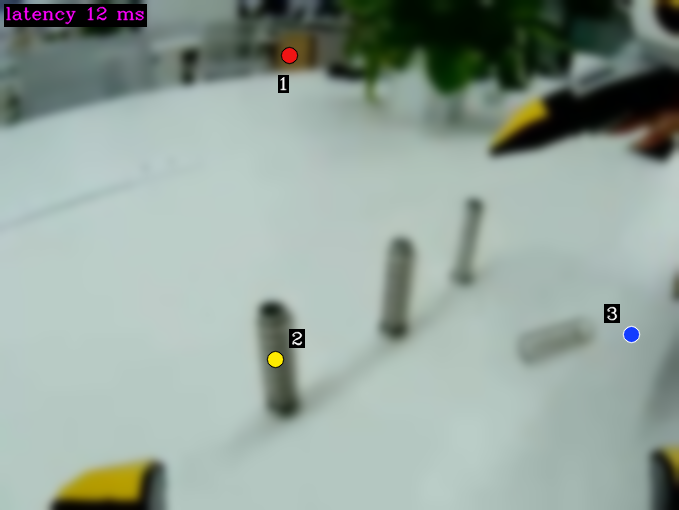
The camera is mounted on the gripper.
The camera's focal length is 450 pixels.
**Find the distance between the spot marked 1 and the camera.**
403.4 cm

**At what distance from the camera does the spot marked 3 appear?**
25.2 cm

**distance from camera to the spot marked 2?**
18.6 cm

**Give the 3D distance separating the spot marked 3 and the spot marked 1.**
432.4 cm

